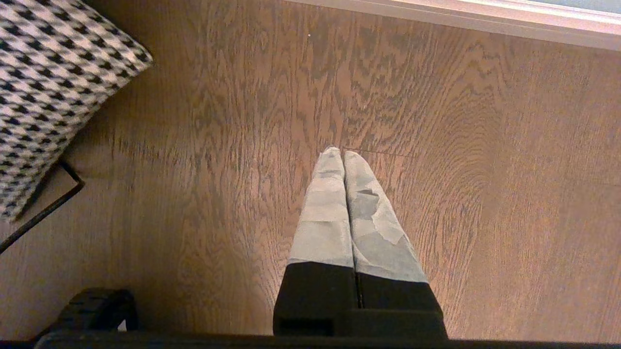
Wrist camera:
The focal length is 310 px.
Could you estimate how far the surface at (x=177, y=196) is from the camera? A rough figure will do. 0.57 m.
The surface at (x=45, y=100) vs the surface at (x=509, y=216): is the first one nearer the camera? Yes.
What's the camera's distance to the surface at (x=351, y=143)? A rough figure will do. 0.57 m.
Distance of the surface at (x=290, y=225) from the lens? A rough figure will do. 0.59 m.
From where this photo was taken, how far away is the surface at (x=210, y=163)? A rough figure will do. 0.56 m.
What distance is the surface at (x=120, y=229) from the camera at? A rough figure will do. 0.58 m.
